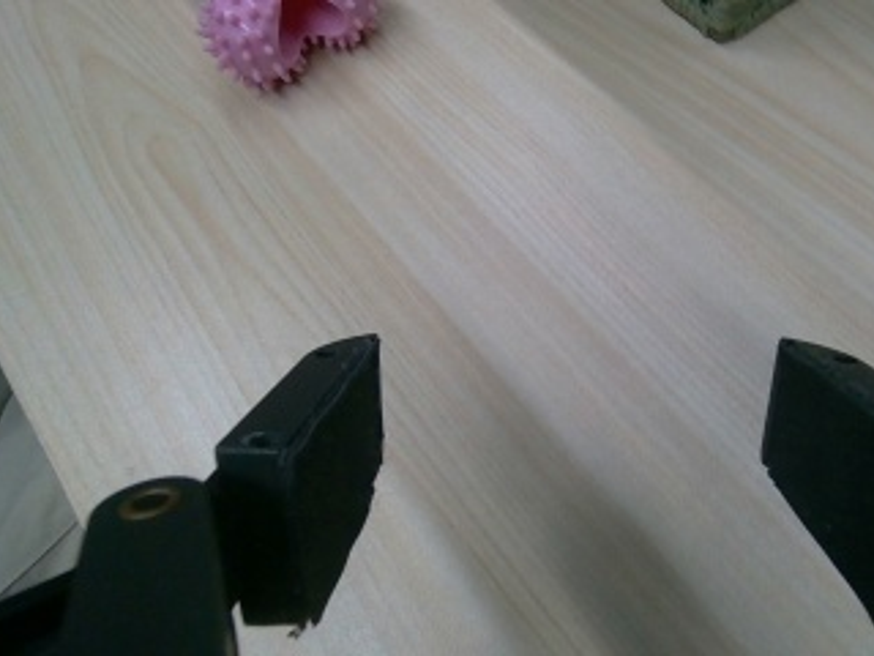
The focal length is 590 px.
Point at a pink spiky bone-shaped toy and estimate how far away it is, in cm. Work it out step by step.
Position in the image: (260, 34)
Opposite edges: (208, 45), (356, 45)
Apparent size = 356 - 208 = 148 px
Real size ≈ 4.6 cm
Depth = focal length * real size / apparent size = 590 * 4.6 / 148 = 18.3 cm
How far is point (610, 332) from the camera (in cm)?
15.9
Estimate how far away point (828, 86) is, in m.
0.181
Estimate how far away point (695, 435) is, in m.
0.148
